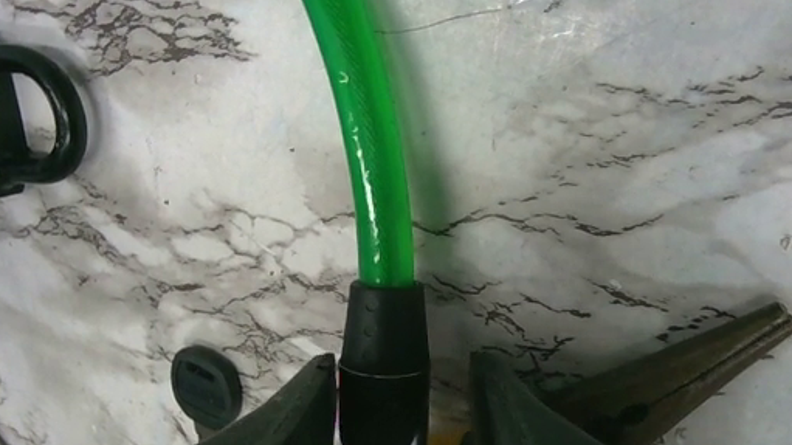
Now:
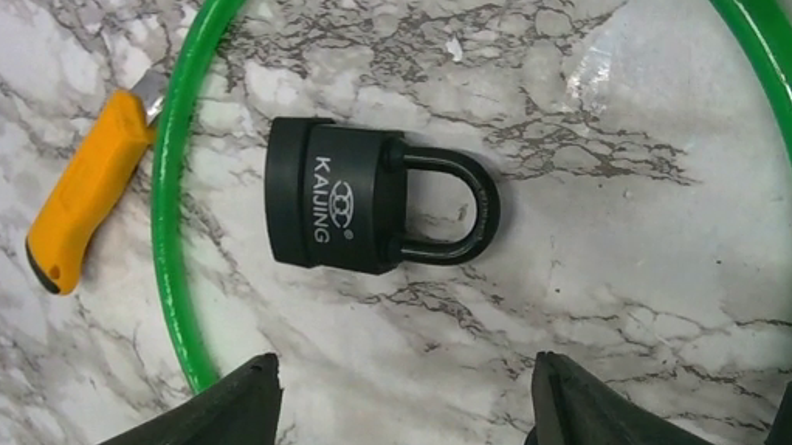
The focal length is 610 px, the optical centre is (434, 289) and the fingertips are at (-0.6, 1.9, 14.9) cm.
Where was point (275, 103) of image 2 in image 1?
out of view
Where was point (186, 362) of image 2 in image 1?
out of view
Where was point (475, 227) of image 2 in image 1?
[58, 135]
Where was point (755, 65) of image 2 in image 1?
out of view
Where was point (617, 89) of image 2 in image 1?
out of view
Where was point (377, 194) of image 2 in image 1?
out of view
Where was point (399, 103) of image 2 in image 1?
out of view
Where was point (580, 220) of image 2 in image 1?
[166, 117]
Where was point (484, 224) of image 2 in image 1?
[68, 131]
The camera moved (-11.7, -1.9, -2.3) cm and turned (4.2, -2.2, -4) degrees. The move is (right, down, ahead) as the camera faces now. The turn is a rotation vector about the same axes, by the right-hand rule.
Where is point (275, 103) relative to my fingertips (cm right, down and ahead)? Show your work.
In image 1: out of view, so can't triangulate
Estimated depth: about 25.6 cm
Right of the camera = (x - centre x) * depth / focal length = (275 - 434) * 25.6 / 610 = -6.7 cm
Down from the camera = (y - centre y) * depth / focal length = (103 - 289) * 25.6 / 610 = -7.8 cm
From the fingertips = (right, down, depth) - fingertips = (-6.7, -7.8, 25.6) - (-0.6, 1.9, 14.9) = (-6.1, -9.7, 10.7) cm
Between the fingers? no
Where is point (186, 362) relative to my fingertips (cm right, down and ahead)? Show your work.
In image 1: out of view, so can't triangulate
Estimated depth: about 30.3 cm
Right of the camera = (x - centre x) * depth / focal length = (186 - 434) * 30.3 / 610 = -12.3 cm
Down from the camera = (y - centre y) * depth / focal length = (362 - 289) * 30.3 / 610 = 3.6 cm
From the fingertips = (right, down, depth) - fingertips = (-12.3, 3.6, 30.3) - (-0.6, 1.9, 14.9) = (-11.7, 1.7, 15.4) cm
Between the fingers? no
